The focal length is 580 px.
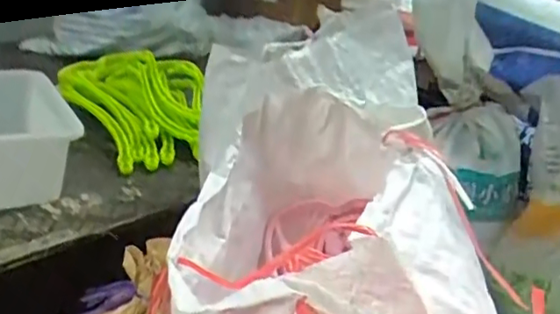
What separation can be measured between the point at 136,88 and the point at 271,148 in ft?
1.593

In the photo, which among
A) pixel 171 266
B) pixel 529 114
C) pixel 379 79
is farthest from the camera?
pixel 529 114

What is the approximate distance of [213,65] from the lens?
0.827 m

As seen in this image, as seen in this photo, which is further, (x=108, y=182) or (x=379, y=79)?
(x=379, y=79)

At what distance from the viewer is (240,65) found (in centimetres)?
79.8

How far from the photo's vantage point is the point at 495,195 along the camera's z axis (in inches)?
43.42

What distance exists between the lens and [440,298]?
41.4 centimetres

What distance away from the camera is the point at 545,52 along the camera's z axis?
107.6 centimetres

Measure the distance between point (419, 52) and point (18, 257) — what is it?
1190mm

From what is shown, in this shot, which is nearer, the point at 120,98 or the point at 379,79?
the point at 379,79

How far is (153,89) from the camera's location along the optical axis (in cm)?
113.0

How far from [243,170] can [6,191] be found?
1.951 ft

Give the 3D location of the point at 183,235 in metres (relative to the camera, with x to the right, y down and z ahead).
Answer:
(-0.077, 0.062, 0.462)

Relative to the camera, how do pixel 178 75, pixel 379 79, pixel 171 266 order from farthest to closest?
pixel 178 75, pixel 379 79, pixel 171 266

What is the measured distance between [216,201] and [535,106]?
1125 mm

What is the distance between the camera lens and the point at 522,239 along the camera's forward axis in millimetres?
1139

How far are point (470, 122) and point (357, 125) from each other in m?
0.677

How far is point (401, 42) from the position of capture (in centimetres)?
104.8

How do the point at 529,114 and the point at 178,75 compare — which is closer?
the point at 178,75

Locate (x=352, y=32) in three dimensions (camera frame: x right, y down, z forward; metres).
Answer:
(0.128, -0.221, 1.031)

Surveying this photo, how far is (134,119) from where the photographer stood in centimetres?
106.8

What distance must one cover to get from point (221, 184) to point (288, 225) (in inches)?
7.92

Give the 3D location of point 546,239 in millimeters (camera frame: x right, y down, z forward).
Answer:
(513, 158, 1123)
